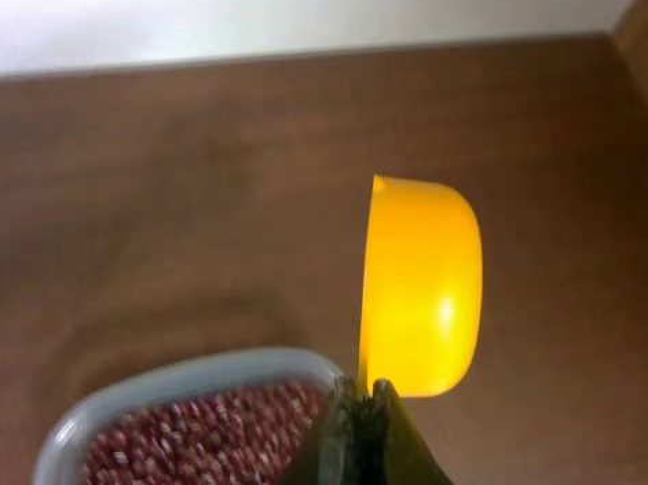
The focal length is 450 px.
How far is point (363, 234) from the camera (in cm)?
36.7
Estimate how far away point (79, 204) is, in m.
0.34
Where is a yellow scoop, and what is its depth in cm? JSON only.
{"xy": [423, 269], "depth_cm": 10.9}
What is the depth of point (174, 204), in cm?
35.5
